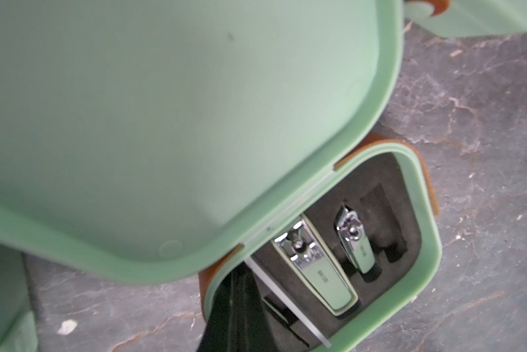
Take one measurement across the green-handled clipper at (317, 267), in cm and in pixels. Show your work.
Real size: about 1.8 cm
Opposite edges: (302, 280), (332, 256)
Size in the image = sqrt((332 - 302)^2 + (280 - 256)^2) = 38 px
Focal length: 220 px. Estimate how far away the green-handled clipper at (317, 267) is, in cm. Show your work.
Depth = focal length * real size / size in the image = 220 * 1.8 / 38 = 10.4 cm
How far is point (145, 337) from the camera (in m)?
0.111
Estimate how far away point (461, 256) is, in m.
0.167
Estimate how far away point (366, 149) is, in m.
0.084
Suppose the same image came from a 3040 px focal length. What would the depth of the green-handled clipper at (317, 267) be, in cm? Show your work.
Depth = focal length * real size / size in the image = 3040 * 1.8 / 38 = 144.0 cm
